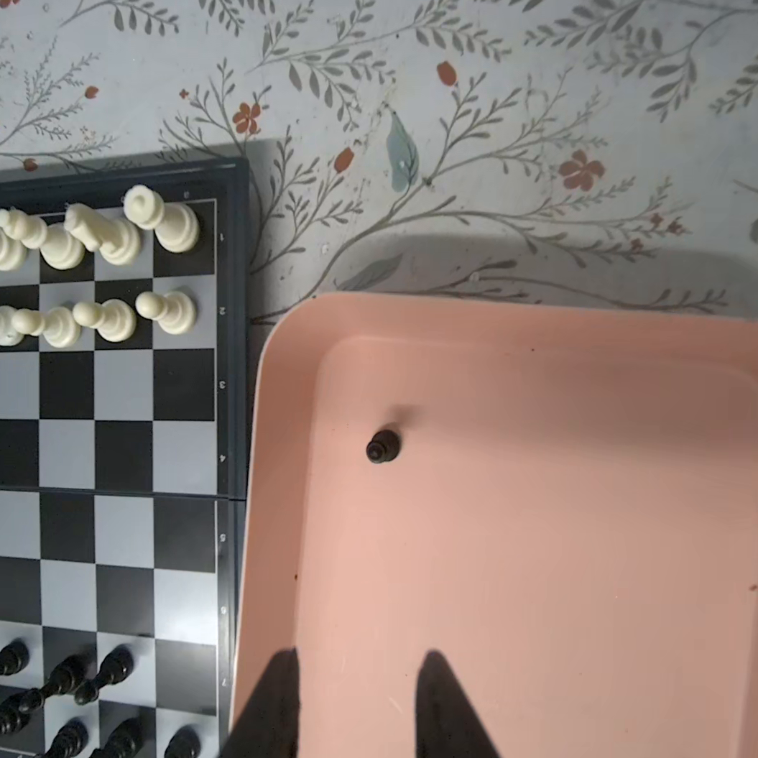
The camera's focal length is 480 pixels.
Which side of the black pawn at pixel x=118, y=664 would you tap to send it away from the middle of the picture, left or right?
Right
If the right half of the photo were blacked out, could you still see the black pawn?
Yes
